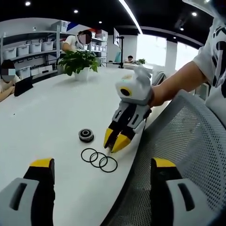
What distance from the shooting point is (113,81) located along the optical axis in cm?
86.5

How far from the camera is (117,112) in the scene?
260 mm

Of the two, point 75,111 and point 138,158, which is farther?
point 75,111

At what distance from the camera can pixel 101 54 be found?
12.605 feet

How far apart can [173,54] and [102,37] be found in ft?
11.81

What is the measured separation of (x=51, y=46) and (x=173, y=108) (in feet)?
8.58

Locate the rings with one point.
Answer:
[99, 160]

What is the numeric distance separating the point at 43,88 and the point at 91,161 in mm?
792

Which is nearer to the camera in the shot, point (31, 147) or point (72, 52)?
point (31, 147)

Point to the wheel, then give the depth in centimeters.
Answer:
(85,135), 26.6 centimeters

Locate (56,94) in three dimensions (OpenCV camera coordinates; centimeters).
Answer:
(-36.6, -12.3, 56.3)

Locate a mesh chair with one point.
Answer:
[193, 141]

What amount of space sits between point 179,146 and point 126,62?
13.829 feet

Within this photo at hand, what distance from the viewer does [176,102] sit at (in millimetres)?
234

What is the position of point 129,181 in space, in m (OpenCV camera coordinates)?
(0.039, 0.153, 0.186)

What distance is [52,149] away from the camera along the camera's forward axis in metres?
0.23

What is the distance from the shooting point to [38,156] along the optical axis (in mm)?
198

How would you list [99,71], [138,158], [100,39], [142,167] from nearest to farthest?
1. [142,167]
2. [138,158]
3. [99,71]
4. [100,39]

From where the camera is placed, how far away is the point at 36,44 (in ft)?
4.10

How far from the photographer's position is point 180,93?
0.735 feet
